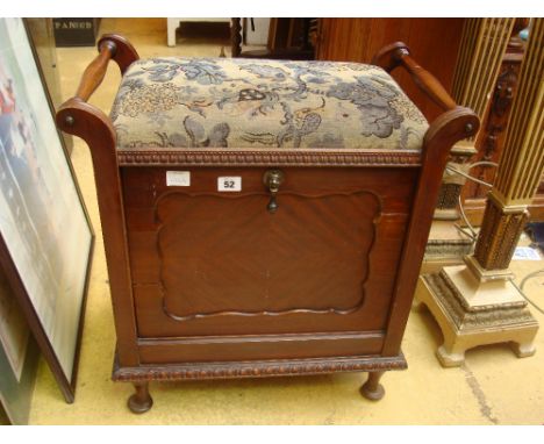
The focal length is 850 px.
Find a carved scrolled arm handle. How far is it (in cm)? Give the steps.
Location: (415, 71)
Opposite edges: (383, 48), (456, 106)
Size in pixels = sqrt((456 - 383)^2 + (106 - 48)^2) = 93 px
Real size: about 16.1 cm
Depth = focal length * real size / size in pixels = 850 * 16.1 / 93 = 147.2 cm
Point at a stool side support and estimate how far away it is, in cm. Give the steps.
Location: (109, 214)
Opposite edges: (86, 102), (135, 363)
Size in pixels = sqrt((135 - 86)^2 + (363 - 102)^2) = 266 px
Real size: about 39.7 cm
Depth = focal length * real size / size in pixels = 850 * 39.7 / 266 = 126.9 cm
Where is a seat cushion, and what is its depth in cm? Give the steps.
Location: (263, 106)
Opposite edges: (116, 101), (419, 111)
Size in pixels = sqrt((419 - 116)^2 + (111 - 101)^2) = 303 px
Real size: about 46.4 cm
Depth = focal length * real size / size in pixels = 850 * 46.4 / 303 = 130.2 cm
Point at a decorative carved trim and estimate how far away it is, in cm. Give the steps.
Location: (271, 158)
Opposite edges: (117, 158), (420, 158)
Size in pixels = 420 - 117 = 303 px
Real size: about 45.1 cm
Depth = focal length * real size / size in pixels = 850 * 45.1 / 303 = 126.5 cm
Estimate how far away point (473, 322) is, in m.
1.675
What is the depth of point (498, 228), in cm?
159.8
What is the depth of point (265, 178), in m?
1.283
